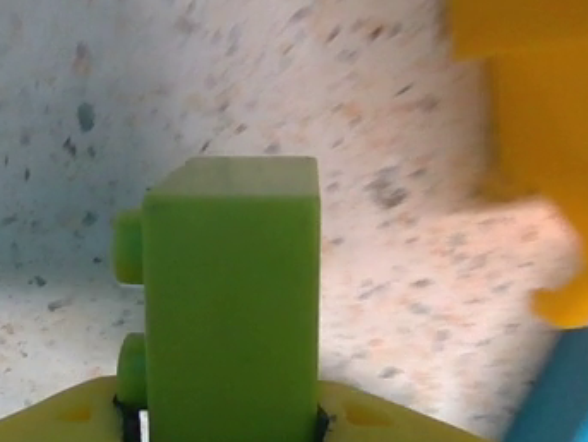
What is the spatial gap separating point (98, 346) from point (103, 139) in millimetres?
42

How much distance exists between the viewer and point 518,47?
0.118 metres

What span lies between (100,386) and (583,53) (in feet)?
0.296

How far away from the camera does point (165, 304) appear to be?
0.075 meters

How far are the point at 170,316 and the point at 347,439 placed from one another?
2.3cm

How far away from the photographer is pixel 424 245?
14.9 cm

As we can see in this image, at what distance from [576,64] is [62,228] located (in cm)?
9.6

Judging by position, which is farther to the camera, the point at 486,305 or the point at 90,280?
the point at 486,305

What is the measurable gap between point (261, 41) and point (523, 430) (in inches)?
4.05

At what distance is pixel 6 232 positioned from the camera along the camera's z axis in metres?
0.124

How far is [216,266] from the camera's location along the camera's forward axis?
7.5 cm

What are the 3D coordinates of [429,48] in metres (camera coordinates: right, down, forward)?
(0.028, -0.036, 0.143)

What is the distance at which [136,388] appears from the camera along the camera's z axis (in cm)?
8.0

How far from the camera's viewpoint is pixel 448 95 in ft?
0.477

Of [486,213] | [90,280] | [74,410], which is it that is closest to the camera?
[74,410]

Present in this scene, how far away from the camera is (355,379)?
14.9 centimetres

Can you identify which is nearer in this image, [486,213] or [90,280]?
[90,280]

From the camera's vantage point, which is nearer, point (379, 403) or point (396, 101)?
point (379, 403)

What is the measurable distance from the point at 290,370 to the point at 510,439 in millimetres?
100

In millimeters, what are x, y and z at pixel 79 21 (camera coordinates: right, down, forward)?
(-41, -38, 122)

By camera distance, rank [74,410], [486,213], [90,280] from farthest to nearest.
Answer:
[486,213], [90,280], [74,410]

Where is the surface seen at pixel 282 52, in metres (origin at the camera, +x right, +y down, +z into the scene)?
(-0.003, -0.034, 0.134)

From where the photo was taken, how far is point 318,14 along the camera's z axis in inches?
5.31
